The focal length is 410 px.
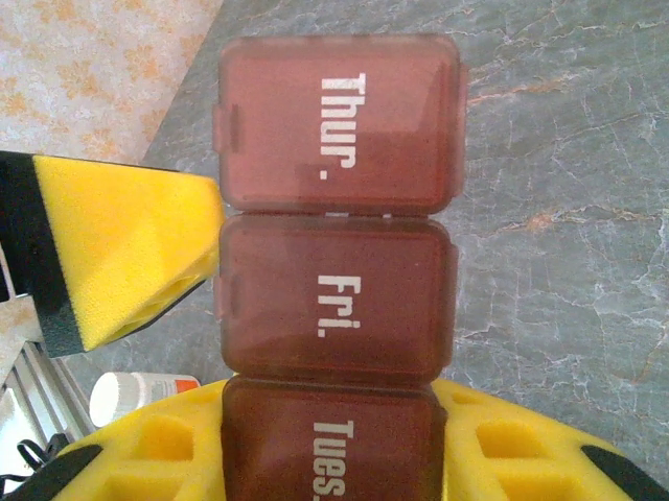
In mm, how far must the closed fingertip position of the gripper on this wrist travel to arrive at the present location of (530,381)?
182

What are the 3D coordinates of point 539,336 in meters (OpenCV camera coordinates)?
(0.118, 0.052, 0.238)

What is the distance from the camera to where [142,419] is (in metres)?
0.071

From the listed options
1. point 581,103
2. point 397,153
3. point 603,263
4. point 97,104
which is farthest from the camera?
point 97,104

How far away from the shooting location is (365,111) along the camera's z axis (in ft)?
0.211

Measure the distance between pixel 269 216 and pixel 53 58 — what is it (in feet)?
2.151

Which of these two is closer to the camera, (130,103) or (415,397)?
(415,397)

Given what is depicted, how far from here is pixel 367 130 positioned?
0.212 ft

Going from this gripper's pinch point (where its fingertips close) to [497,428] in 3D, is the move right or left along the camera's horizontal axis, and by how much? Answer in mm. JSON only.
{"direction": "right", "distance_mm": 27}

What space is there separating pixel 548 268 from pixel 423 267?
21.3 centimetres

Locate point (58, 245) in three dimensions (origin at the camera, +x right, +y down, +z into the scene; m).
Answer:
(-0.072, 0.000, 0.103)

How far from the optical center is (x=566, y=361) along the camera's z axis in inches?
8.91

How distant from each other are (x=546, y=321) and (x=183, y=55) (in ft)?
2.200

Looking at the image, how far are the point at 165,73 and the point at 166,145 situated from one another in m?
0.170

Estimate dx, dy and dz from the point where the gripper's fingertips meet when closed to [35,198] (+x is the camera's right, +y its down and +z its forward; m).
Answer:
(-0.076, -0.047, 0.007)

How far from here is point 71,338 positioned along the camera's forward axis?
0.361ft

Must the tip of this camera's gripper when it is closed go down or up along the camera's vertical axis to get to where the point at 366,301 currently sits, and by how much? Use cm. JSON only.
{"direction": "up", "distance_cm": 2.6}

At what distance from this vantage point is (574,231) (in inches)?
9.61

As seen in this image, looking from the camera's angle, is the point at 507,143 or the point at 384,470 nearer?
the point at 384,470

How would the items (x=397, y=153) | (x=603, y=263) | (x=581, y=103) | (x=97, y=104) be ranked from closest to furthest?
(x=397, y=153), (x=603, y=263), (x=581, y=103), (x=97, y=104)

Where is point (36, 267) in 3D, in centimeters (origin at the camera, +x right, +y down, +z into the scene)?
(-7.9, 0.5, 10.5)

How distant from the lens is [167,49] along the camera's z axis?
64.4cm

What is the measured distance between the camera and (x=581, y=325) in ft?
0.746

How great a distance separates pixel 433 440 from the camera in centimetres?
6.9

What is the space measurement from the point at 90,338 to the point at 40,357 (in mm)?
630

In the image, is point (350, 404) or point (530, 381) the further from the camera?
point (530, 381)
